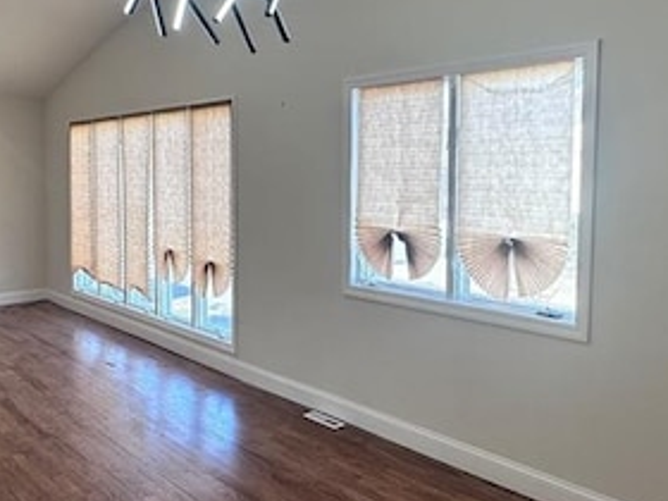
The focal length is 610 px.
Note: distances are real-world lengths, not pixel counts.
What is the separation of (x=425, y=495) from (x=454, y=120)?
179 cm

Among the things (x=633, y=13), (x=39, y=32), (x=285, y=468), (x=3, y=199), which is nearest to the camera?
(x=633, y=13)

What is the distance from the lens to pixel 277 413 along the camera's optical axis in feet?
12.6

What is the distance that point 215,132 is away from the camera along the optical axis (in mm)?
4527

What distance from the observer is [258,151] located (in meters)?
4.10

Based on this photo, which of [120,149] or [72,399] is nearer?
[72,399]

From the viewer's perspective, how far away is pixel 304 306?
3.91 meters

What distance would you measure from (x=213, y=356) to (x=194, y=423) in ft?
3.32

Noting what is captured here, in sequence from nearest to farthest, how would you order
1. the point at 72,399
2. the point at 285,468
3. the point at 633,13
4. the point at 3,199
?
the point at 633,13, the point at 285,468, the point at 72,399, the point at 3,199

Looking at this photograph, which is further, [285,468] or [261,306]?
[261,306]

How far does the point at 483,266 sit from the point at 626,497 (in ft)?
3.73

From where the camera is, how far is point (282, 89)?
3.89m

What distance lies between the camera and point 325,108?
11.9 feet

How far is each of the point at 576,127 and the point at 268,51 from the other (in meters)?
2.19

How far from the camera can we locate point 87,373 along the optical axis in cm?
461

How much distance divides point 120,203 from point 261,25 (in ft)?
8.47

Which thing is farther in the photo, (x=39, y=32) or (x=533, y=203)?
(x=39, y=32)

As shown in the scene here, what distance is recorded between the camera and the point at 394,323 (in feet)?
11.1

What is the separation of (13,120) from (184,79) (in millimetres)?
3111

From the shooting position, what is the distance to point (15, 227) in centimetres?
696

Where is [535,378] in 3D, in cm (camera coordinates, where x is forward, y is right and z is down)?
(277, 92, 57)

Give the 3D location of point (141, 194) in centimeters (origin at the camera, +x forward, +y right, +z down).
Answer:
(551, -170, -52)

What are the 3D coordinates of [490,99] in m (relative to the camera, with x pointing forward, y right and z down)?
(2.86, 0.75, -0.73)
